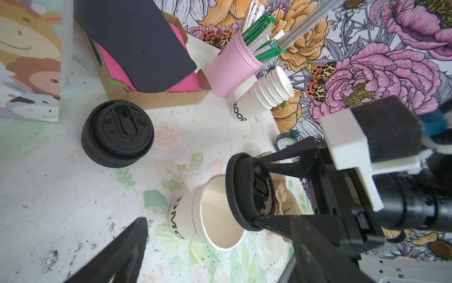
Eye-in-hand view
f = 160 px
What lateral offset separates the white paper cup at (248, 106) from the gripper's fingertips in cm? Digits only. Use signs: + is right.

8.1

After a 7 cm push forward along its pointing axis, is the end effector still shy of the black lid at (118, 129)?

Yes.

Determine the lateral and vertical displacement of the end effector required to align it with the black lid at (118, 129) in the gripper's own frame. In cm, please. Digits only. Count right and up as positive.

[-13.6, 0.2]

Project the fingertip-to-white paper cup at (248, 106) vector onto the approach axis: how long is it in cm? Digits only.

39.1

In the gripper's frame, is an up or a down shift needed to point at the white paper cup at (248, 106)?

down

